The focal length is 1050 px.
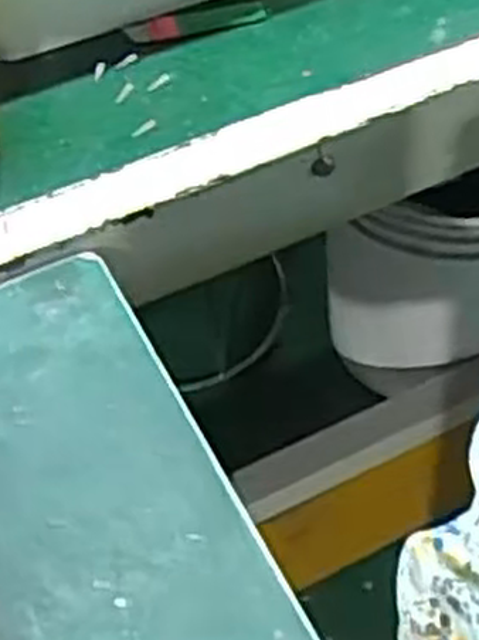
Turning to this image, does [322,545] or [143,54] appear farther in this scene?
[322,545]

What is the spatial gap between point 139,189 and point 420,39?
271 mm

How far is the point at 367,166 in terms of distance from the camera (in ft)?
2.600

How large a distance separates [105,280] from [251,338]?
82.5cm

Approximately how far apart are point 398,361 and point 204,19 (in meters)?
0.669

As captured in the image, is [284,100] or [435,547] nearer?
[435,547]

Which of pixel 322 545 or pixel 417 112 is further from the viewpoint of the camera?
pixel 322 545

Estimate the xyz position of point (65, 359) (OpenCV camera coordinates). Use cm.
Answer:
(-10.8, 2.4, 66.7)

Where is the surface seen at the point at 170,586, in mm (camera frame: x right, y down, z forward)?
(-36, 136, 568)

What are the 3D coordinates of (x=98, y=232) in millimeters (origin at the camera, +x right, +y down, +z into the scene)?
(-96, -60, 713)

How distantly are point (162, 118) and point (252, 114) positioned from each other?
69mm

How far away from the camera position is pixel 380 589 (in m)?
1.310

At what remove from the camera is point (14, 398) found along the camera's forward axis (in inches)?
25.69

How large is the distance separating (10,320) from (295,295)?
0.898m

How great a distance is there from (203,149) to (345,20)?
0.640ft

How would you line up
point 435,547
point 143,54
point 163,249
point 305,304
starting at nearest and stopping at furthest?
point 435,547, point 163,249, point 143,54, point 305,304

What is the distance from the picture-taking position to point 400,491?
133.3cm

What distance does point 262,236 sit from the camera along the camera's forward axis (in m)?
0.796

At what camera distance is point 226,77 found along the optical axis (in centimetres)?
81.9

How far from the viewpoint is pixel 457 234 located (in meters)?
1.171

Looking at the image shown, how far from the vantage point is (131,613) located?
0.563 meters

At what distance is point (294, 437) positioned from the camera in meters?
1.329

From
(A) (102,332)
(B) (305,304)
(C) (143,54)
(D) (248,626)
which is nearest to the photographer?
(D) (248,626)
